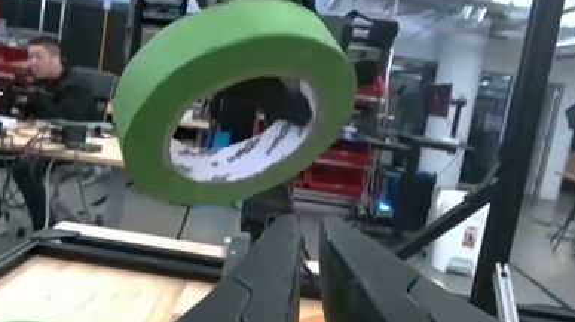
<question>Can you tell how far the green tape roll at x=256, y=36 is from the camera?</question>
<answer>18.7 centimeters.</answer>
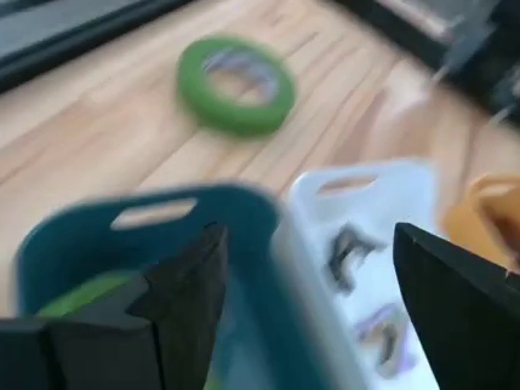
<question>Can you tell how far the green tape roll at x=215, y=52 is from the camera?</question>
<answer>40.4 centimeters.</answer>
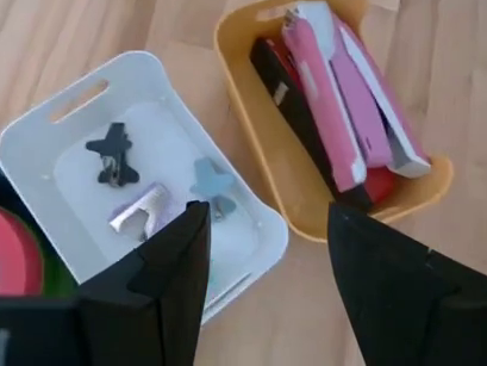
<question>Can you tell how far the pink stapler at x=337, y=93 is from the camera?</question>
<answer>30.9 centimeters.</answer>
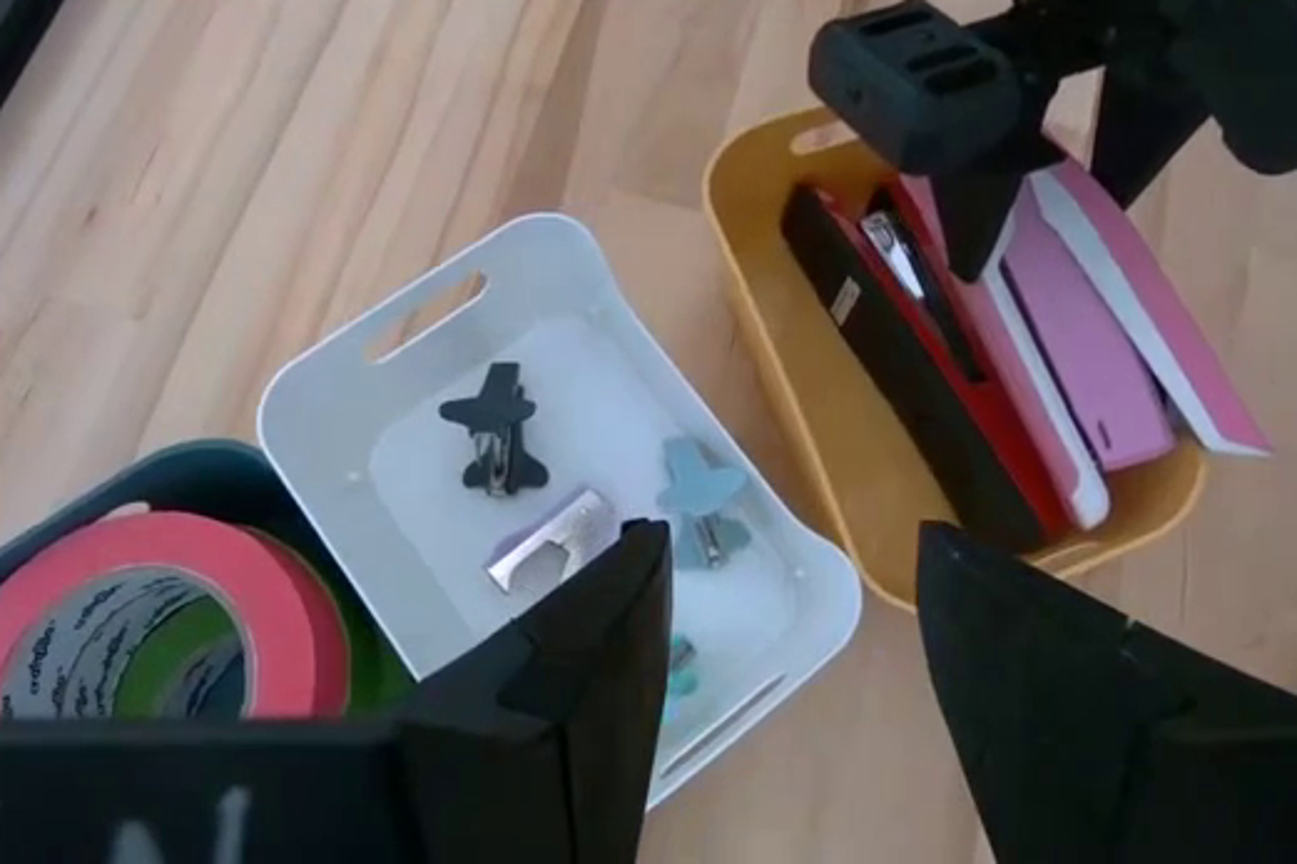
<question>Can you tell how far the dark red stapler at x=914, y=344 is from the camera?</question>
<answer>32.9 centimeters.</answer>
